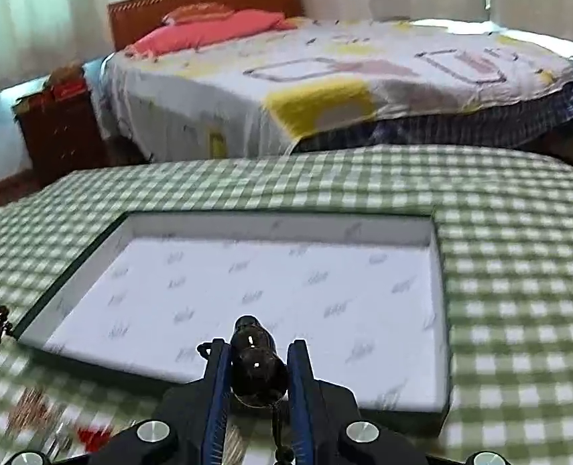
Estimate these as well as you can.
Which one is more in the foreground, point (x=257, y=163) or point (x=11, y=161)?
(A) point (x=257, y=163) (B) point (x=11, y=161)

A

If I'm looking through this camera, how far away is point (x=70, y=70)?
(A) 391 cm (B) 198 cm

B

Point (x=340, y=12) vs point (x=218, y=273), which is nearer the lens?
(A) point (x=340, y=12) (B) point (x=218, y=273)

B

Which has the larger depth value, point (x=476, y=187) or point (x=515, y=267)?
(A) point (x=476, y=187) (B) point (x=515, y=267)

A

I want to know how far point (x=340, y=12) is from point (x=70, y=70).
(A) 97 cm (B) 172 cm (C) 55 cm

B

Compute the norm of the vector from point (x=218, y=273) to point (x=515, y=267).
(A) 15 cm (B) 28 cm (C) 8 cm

B

